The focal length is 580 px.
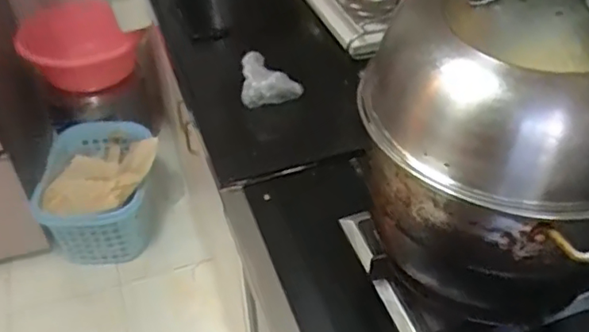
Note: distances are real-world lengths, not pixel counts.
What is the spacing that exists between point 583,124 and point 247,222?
511 mm

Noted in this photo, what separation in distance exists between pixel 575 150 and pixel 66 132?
5.827 ft

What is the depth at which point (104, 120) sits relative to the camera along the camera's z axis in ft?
6.278

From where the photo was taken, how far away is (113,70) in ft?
5.632

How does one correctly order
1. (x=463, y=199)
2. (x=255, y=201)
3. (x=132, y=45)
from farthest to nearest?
(x=132, y=45) > (x=255, y=201) > (x=463, y=199)

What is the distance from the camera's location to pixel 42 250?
170.5 centimetres

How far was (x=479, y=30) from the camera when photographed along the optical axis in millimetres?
554

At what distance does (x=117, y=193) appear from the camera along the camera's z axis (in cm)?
155.7

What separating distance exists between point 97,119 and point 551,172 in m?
1.672

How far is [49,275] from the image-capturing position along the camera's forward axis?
1.716 meters

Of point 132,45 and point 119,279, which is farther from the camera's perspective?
point 119,279

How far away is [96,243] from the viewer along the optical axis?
1663mm

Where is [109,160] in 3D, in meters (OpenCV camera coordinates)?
(-0.603, -0.019, 1.875)

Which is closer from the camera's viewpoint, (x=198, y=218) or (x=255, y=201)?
(x=255, y=201)

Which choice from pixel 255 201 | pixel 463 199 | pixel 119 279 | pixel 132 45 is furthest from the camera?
pixel 119 279

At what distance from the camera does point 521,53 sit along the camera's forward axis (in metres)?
0.576

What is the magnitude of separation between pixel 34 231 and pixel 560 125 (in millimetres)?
1548

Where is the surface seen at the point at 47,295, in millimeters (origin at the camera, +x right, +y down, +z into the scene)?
(-745, 391, 1735)

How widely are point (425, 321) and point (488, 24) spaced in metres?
0.330

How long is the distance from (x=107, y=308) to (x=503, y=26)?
1.540 m

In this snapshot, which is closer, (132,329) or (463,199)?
(463,199)

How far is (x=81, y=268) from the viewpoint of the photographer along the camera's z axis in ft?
5.620

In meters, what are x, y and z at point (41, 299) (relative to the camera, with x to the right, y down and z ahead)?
(-0.765, 0.404, 1.742)
